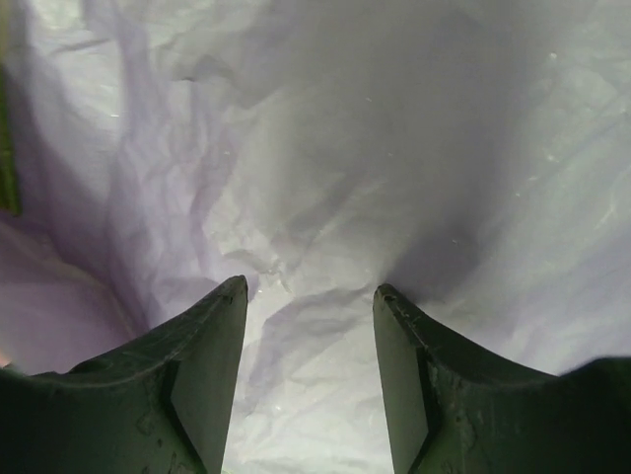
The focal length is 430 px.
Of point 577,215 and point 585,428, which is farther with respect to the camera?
point 577,215

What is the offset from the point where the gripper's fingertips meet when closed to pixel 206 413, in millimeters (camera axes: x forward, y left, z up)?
(-55, 22, -22)

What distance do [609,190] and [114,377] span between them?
13.5 centimetres

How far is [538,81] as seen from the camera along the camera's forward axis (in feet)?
0.37

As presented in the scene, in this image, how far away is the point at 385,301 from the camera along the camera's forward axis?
0.12m

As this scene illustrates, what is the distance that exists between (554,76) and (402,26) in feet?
0.14

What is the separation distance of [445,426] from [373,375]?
0.413 ft

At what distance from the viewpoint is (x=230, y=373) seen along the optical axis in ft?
0.40

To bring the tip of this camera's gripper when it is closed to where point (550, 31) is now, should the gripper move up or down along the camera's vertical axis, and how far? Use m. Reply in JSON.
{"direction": "up", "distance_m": 0.069}

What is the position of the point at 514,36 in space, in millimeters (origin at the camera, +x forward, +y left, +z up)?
(110, -52, 52)

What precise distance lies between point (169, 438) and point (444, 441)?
46 millimetres

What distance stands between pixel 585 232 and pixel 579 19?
2.43 inches

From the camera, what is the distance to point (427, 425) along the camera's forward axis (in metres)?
0.08

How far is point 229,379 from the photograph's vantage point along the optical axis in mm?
119

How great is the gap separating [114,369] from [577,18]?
128 mm

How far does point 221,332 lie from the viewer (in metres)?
0.11

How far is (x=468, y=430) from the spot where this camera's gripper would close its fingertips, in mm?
95

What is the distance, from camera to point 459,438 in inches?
2.42

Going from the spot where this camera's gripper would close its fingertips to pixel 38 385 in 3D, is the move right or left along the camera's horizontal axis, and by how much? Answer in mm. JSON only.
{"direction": "left", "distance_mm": 26}

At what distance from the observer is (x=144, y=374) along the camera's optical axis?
0.06 meters

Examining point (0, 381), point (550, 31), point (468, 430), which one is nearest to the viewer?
point (0, 381)

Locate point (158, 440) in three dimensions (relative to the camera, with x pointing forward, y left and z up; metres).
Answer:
(0.067, 0.025, -0.032)

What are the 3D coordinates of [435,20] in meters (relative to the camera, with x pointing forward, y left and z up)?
(0.111, -0.031, 0.057)

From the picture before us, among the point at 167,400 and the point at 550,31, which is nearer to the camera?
the point at 167,400

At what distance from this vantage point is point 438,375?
0.07 meters

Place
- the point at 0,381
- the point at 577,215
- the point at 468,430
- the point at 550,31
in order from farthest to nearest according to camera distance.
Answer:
the point at 577,215
the point at 550,31
the point at 468,430
the point at 0,381

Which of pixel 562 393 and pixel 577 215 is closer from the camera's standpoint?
pixel 562 393
